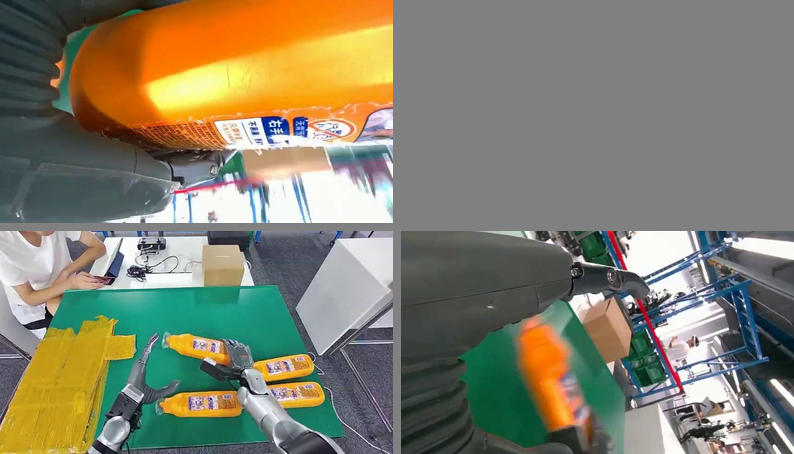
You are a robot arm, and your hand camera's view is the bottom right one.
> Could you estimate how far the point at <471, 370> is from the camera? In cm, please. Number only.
33.2
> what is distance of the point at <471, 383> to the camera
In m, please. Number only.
0.323
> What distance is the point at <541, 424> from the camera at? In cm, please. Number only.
43.4
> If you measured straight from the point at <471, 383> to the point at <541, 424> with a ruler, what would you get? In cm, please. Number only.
17.8
